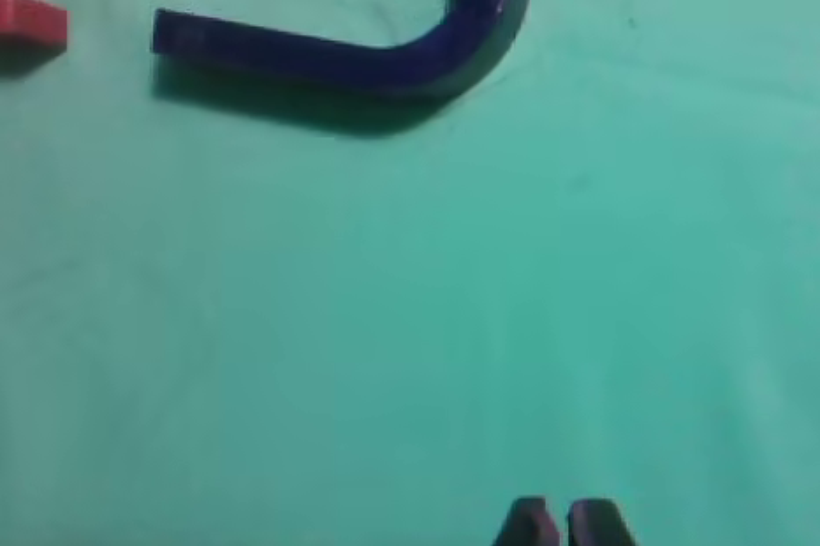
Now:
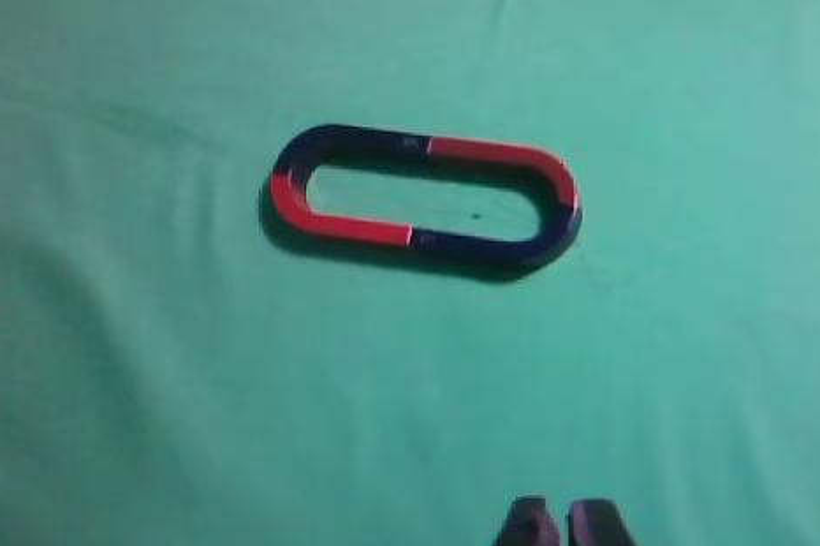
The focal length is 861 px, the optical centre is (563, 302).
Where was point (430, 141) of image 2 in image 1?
out of view
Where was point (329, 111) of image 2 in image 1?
out of view
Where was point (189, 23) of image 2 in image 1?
out of view
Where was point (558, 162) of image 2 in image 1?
out of view
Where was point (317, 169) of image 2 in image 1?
out of view
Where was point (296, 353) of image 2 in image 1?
out of view
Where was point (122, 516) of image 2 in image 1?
out of view
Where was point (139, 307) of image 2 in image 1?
out of view
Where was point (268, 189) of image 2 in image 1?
out of view
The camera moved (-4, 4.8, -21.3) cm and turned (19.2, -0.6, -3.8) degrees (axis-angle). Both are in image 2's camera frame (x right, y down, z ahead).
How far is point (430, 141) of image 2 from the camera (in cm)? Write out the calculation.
Same point in image 1: out of view, so can't triangulate
Depth ≈ 49.0 cm
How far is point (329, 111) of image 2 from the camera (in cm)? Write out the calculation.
Same point in image 1: out of view, so can't triangulate
Depth ≈ 51.6 cm
